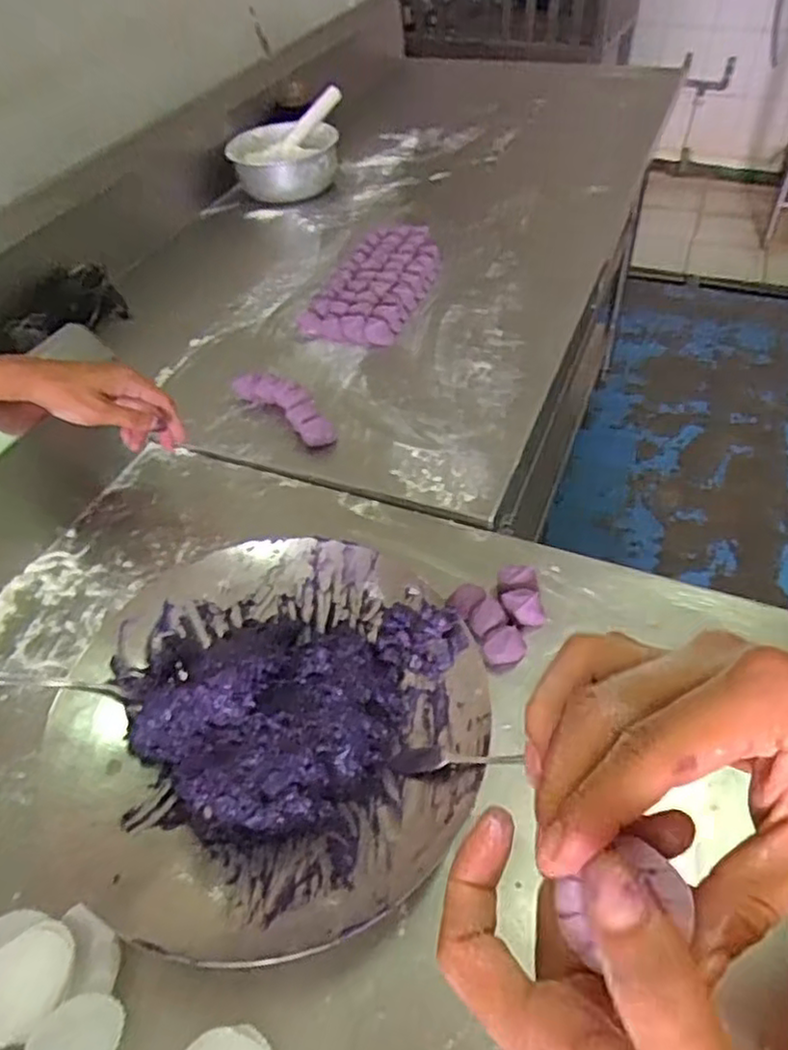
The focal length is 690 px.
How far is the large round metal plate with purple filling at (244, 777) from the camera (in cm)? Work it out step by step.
Endpoints: (45, 741), (491, 741)
True size ~ 33.0 cm
Size in pixels = 491 - 45 = 446 px
Depth = focal length * true size / size in pixels = 690 * 33.0 / 446 = 51.1 cm
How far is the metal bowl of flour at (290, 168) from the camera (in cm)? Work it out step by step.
Endpoints: (224, 155), (337, 155)
True size ~ 19.5 cm
Size in pixels = 337 - 224 = 113 px
Depth = focal length * true size / size in pixels = 690 * 19.5 / 113 = 119.1 cm
